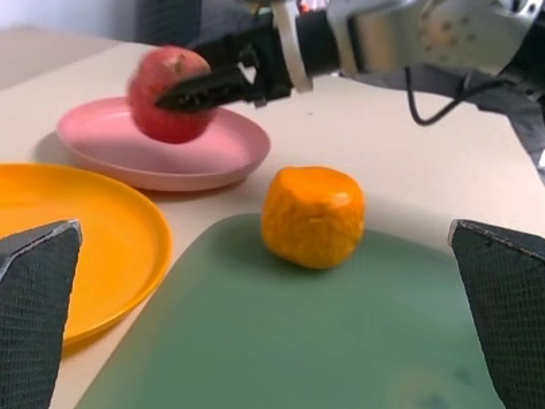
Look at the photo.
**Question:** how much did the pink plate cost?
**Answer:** Can't tell the plate's price from a photo.

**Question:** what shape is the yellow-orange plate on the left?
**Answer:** It looks round, though it's cut off by the photo's left edge.

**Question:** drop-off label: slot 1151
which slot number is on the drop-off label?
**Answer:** Slot 1151

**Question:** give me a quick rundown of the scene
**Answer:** A pale tabletop holds some colourful plates and a flat green surface, with an orange fruit-like object near the middle. Another robot arm reaches in from the upper right, holding a red fruit over one of the plates. Two dark textured gripper fingers show at the left and right edges.

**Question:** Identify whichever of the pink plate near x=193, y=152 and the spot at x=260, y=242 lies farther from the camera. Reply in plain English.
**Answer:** The pink plate near x=193, y=152 is farther.

